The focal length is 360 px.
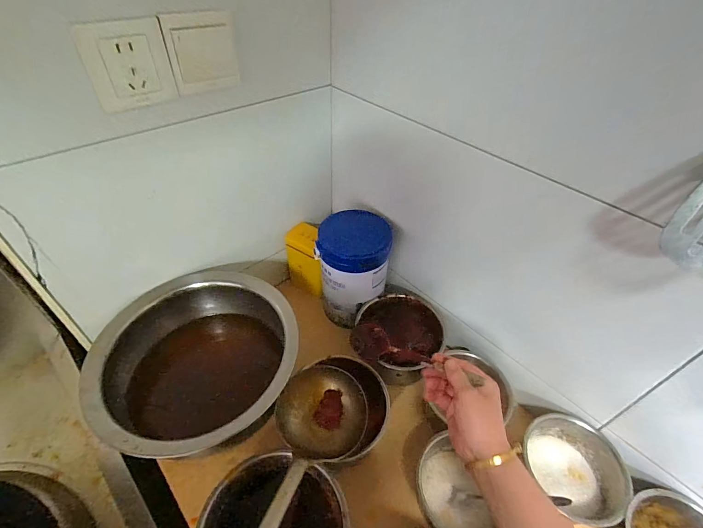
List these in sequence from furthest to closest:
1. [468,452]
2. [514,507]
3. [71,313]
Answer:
[71,313], [468,452], [514,507]

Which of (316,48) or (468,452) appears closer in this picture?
(468,452)

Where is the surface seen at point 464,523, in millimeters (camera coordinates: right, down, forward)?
(155, 354, 485)

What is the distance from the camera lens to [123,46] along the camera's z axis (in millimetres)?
388

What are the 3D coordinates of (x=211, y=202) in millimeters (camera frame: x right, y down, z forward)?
(-245, -107, 622)

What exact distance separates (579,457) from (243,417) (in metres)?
0.502

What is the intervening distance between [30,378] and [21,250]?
43.4 centimetres

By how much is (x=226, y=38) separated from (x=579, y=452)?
0.779 meters

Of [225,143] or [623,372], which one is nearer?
[623,372]

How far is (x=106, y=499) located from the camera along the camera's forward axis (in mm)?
564

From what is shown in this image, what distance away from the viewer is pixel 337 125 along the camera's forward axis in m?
0.655

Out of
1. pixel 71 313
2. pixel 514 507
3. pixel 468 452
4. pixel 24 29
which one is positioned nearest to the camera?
pixel 514 507

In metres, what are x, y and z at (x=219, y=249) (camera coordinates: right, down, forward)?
(-0.245, -0.028, 0.659)

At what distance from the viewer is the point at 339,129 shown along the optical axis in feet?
2.166

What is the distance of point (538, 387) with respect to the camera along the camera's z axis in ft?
1.864

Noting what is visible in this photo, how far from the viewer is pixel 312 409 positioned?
505mm

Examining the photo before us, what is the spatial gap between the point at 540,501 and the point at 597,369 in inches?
9.51

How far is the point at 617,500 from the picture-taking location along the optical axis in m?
0.482

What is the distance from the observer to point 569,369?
526mm

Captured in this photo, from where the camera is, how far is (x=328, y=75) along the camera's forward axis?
60.2 centimetres

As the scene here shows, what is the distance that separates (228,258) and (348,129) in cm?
32.9

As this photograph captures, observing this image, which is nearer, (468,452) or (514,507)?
(514,507)

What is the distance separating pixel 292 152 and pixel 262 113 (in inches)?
3.40
